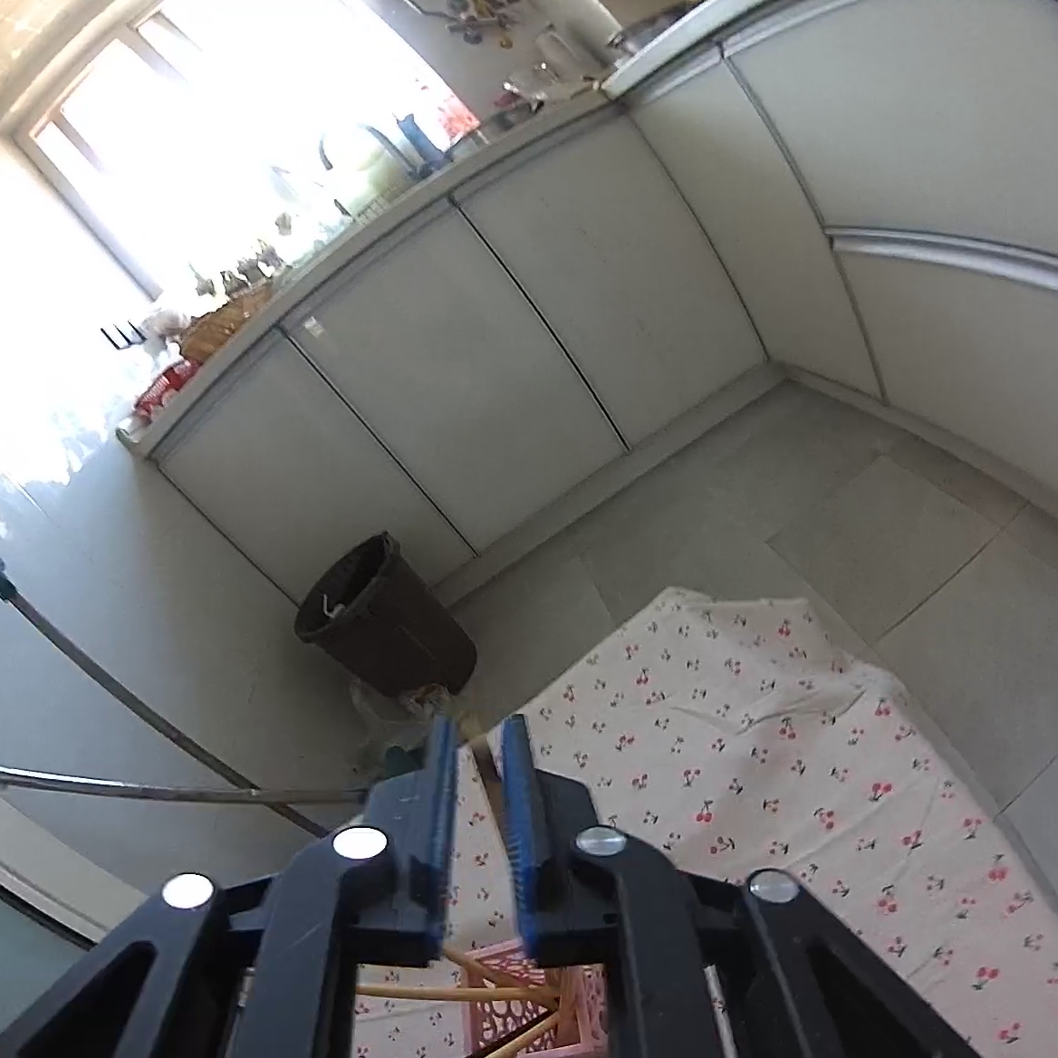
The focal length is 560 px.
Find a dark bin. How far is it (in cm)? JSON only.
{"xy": [393, 635], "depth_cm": 99.0}
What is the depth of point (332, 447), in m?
1.069
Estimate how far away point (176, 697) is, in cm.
78.3
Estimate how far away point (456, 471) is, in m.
1.130
